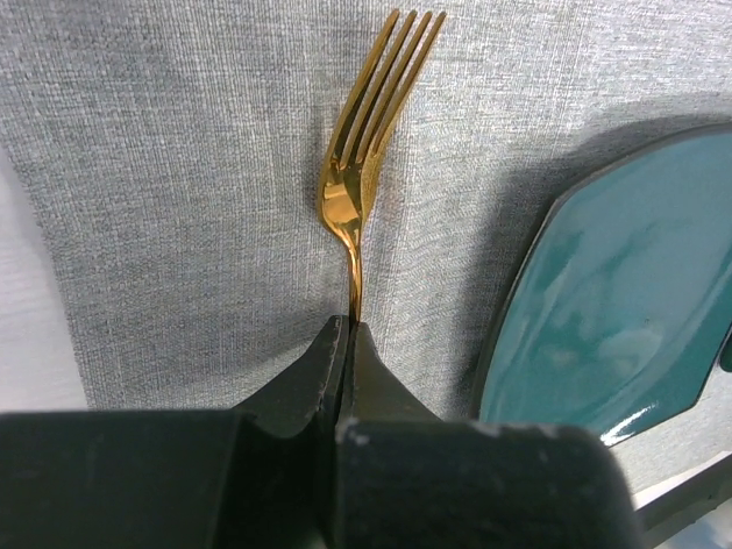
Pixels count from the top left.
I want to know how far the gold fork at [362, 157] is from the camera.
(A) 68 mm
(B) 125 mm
(B)
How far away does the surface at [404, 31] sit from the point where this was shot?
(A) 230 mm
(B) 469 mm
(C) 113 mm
(C)
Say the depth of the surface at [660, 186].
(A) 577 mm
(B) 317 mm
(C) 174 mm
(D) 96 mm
(C)
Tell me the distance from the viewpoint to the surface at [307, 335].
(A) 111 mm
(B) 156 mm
(B)
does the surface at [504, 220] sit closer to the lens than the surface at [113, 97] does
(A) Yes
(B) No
(B)
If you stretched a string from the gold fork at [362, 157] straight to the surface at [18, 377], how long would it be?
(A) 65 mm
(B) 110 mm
(B)
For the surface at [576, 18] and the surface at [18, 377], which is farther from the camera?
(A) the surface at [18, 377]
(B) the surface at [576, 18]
(B)
